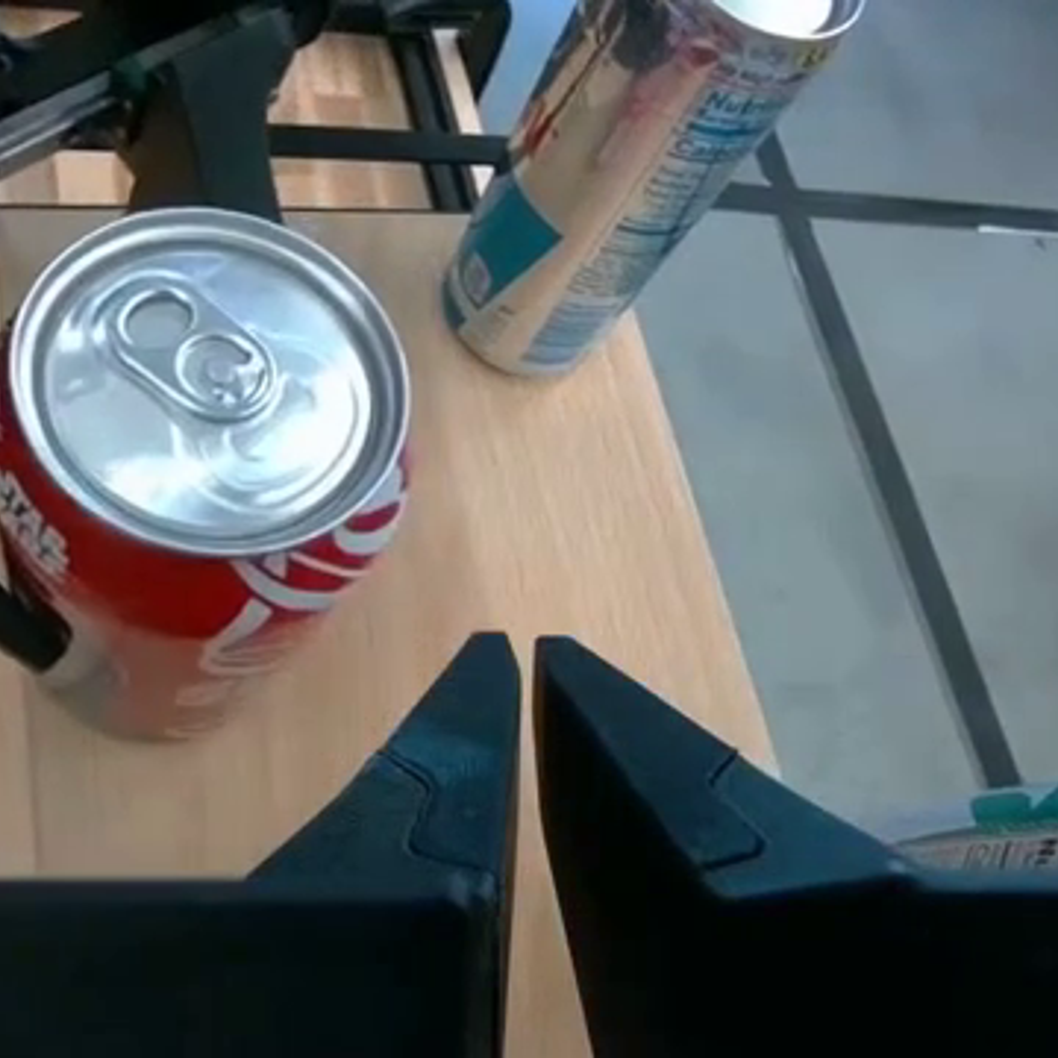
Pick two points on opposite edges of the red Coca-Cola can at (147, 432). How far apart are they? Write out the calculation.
Real size ≈ 5.8 cm
Opposite edges: (18, 316), (334, 602)
Size in the image = √((334 − 18)² + (602 − 316)²) = 426 px
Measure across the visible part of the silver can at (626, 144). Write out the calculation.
Real size ≈ 5.0 cm
Opposite edges: (541, 77), (704, 206)
Size in the image = √((704 − 541)² + (206 − 77)²) = 208 px
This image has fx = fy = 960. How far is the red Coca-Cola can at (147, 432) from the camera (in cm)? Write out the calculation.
Distance from the camera = focal length × real size ÷ size in the image = 960 × 5.8 ÷ 426 = 13.1 cm
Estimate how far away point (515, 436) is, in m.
0.29
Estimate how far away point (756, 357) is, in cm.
171.9
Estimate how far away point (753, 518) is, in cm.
157.9
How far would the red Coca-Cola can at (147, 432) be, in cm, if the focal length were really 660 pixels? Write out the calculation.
Distance from the camera = focal length × real size ÷ size in the image = 660 × 5.8 ÷ 426 = 9.0 cm
